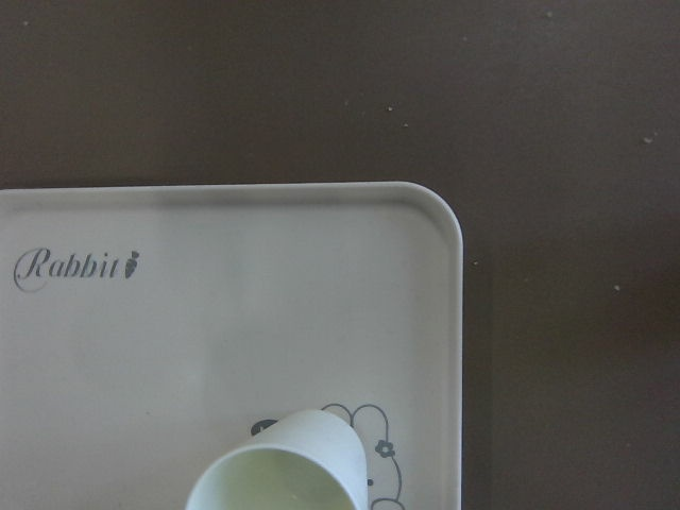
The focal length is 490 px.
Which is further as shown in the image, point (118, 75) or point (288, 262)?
point (118, 75)

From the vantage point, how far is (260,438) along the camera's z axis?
0.241 m

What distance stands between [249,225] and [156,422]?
0.427 feet

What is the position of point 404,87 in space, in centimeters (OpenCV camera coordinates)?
(3.5, -9.2, 27.4)

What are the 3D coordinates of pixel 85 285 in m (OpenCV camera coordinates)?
(-0.158, 0.020, 0.302)

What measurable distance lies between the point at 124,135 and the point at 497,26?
0.226 m

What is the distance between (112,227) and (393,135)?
17.8 cm

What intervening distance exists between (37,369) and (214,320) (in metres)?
0.122

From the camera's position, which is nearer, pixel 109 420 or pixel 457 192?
pixel 457 192

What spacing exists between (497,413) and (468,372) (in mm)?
26

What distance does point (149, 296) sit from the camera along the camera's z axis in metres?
0.295

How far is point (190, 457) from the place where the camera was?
289 millimetres

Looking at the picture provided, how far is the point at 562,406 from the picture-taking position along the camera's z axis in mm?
257

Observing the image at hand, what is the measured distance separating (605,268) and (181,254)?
235 millimetres

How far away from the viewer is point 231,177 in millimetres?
290

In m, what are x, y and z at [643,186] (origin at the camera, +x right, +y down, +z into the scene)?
(0.156, -0.035, 0.253)

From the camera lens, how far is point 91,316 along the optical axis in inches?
11.87

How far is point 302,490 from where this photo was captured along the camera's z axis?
0.273m

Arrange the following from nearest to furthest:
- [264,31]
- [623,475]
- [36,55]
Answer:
[623,475] → [264,31] → [36,55]

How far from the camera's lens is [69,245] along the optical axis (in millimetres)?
305

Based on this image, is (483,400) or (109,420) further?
(109,420)

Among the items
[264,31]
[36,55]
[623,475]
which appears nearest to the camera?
[623,475]

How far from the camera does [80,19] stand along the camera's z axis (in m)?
0.307
